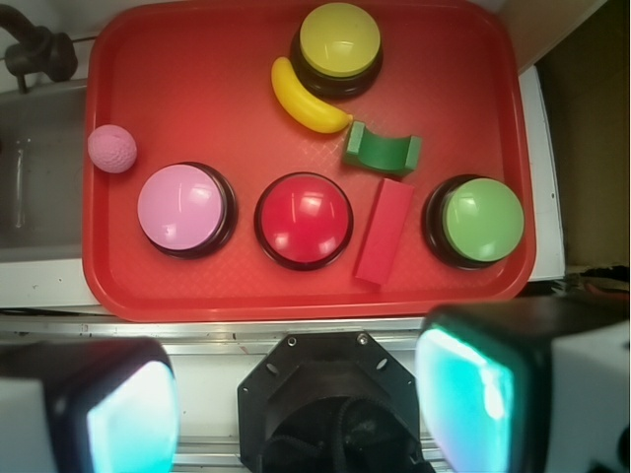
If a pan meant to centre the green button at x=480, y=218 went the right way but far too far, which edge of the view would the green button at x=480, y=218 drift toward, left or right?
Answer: left
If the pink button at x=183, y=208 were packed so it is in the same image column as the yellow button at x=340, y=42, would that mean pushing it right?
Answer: yes
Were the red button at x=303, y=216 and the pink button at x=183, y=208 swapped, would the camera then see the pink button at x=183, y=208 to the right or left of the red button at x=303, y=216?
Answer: right
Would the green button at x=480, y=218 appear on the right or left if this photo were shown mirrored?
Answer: left
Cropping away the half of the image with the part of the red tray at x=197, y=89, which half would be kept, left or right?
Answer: right
